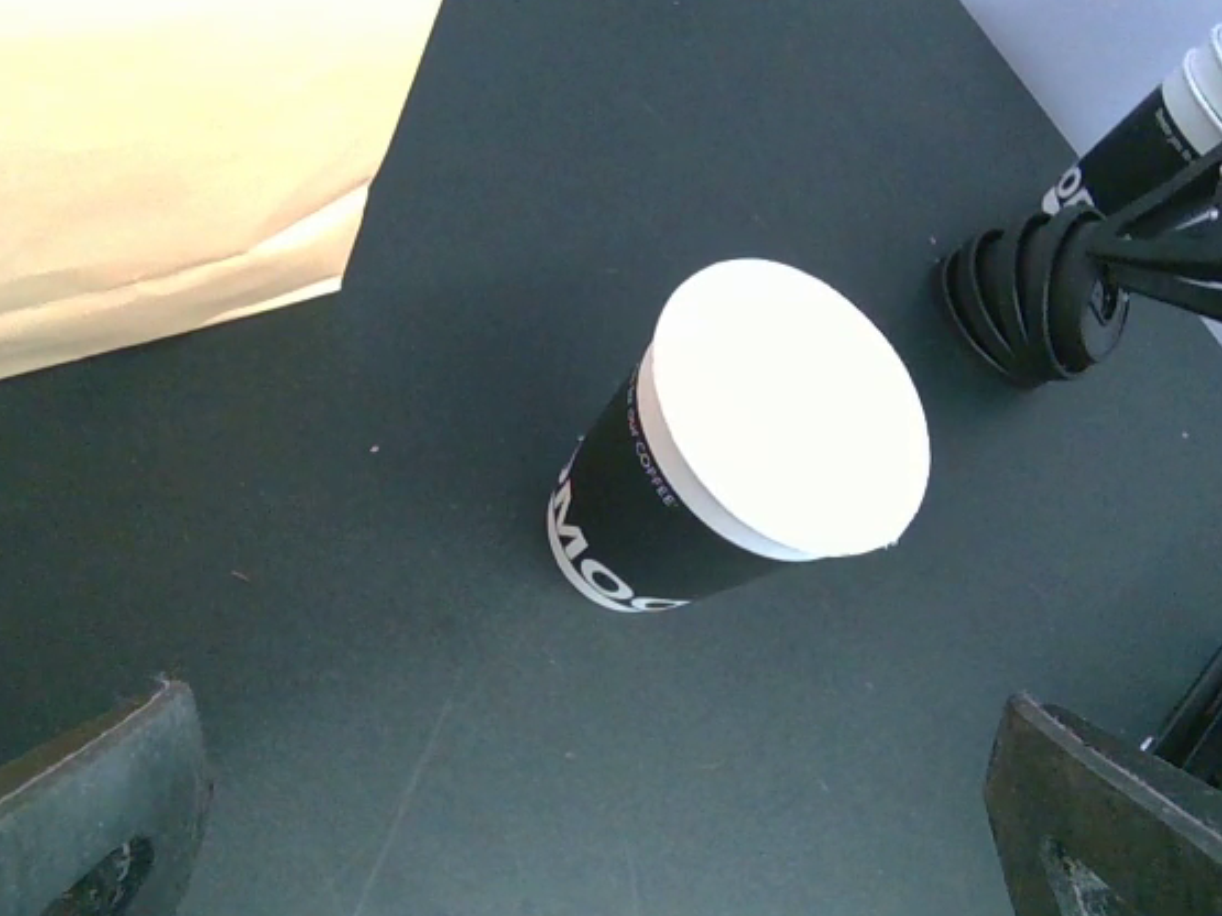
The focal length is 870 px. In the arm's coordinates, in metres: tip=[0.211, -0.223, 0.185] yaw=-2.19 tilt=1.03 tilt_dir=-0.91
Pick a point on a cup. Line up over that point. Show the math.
Cup: at (760, 443)
Spot straight below the gripper: (322, 855)
Offset right in the image ≈ 0.076 m
Offset up in the image ≈ 0.092 m
Image right, in the arm's axes = (cos(yaw), sin(yaw)) = (cos(-2.19), sin(-2.19)) = (-0.580, -0.814)
Image up, in the arm's axes = (-sin(yaw), cos(yaw)) = (0.814, -0.580)
Move = offset right · image right + offset up · image up = 0.076 · (-0.580, -0.814) + 0.092 · (0.814, -0.580) = (0.031, -0.115) m
New position = tip + move = (0.211, -0.223) + (0.031, -0.115) = (0.242, -0.338) m
Distance to move = √(0.031² + (-0.115)²) = 0.119 m
Already lined up (within 0.02 m)? 0.119 ≥ 0.02, so no
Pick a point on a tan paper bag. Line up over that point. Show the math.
Tan paper bag: at (144, 111)
Spot straight below the gripper: (322, 855)
Offset right in the image ≈ -0.077 m
Offset up in the image ≈ 0.126 m
Image right, in the arm's axes = (cos(yaw), sin(yaw)) = (cos(-2.19), sin(-2.19)) = (-0.580, -0.814)
Image up, in the arm's axes = (-sin(yaw), cos(yaw)) = (0.814, -0.580)
Move = offset right · image right + offset up · image up = -0.077 · (-0.580, -0.814) + 0.126 · (0.814, -0.580) = (0.147, -0.010) m
New position = tip + move = (0.211, -0.223) + (0.147, -0.010) = (0.358, -0.233) m
Distance to move = √(0.147² + (-0.010)²) = 0.147 m
Already lined up (within 0.02 m)? 0.147 ≥ 0.02, so no
